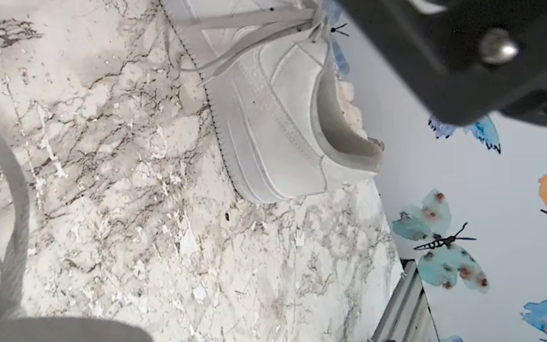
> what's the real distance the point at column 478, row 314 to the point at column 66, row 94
Roughly 75.1 centimetres.
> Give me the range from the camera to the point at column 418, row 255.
About 85.5 centimetres from the camera.
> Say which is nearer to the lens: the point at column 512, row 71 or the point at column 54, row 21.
the point at column 512, row 71
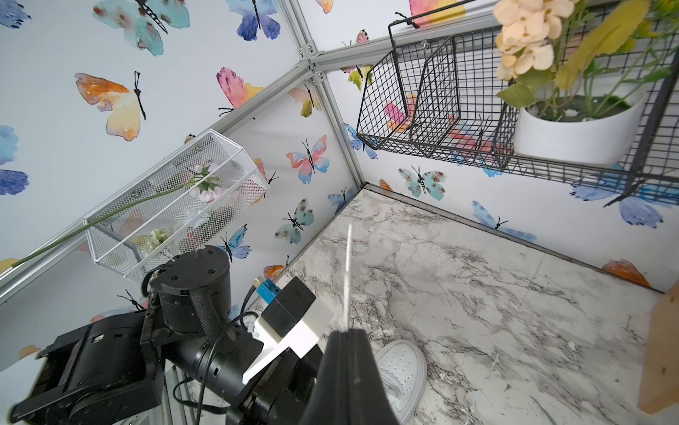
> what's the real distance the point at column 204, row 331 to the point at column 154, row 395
Roughly 5.2 centimetres.
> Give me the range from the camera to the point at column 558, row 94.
About 24.8 centimetres from the camera.
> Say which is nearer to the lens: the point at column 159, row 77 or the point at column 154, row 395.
the point at column 154, row 395
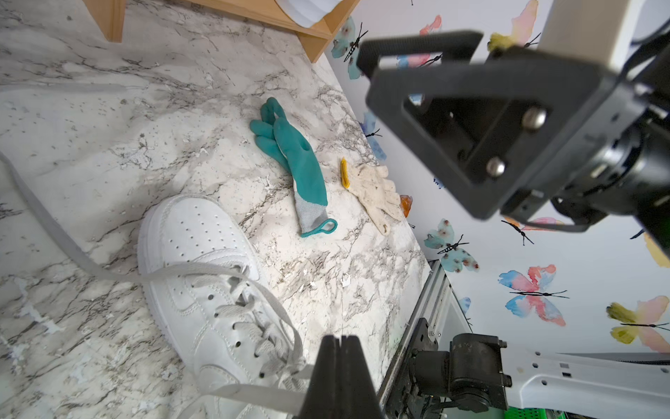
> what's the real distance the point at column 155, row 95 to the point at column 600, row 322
Roughly 88.4 centimetres.
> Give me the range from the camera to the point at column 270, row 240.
About 31.3 centimetres from the camera.
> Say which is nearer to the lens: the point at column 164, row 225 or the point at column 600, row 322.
the point at column 164, row 225
